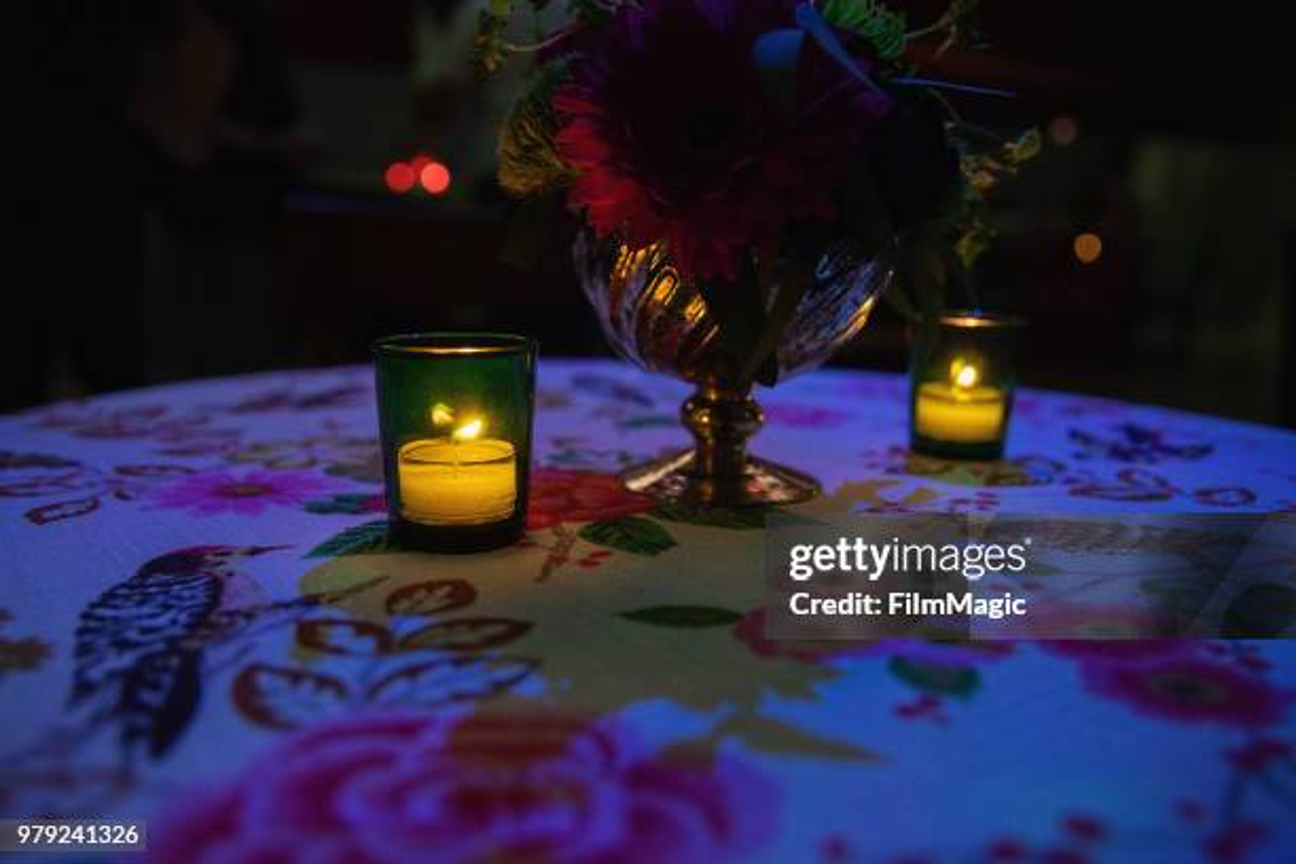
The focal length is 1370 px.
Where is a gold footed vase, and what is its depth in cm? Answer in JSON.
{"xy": [723, 358], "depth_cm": 59.9}
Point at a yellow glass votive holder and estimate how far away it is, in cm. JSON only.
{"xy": [964, 386], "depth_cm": 68.8}
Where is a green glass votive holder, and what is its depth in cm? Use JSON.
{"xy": [456, 437], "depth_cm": 53.6}
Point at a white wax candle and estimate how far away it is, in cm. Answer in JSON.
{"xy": [458, 481], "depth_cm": 52.3}
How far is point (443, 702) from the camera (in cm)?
41.5
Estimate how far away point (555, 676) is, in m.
0.430
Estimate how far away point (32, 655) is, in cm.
43.5
